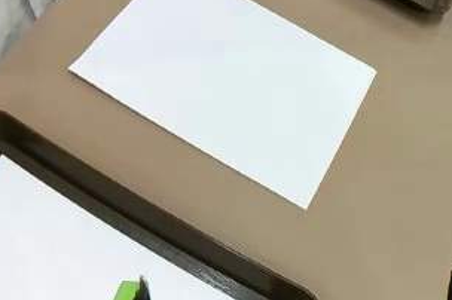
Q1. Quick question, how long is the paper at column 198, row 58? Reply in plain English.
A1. close to 11.6 inches

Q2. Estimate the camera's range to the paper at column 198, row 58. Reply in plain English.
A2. Roughly 23.8 inches from the viewpoint.

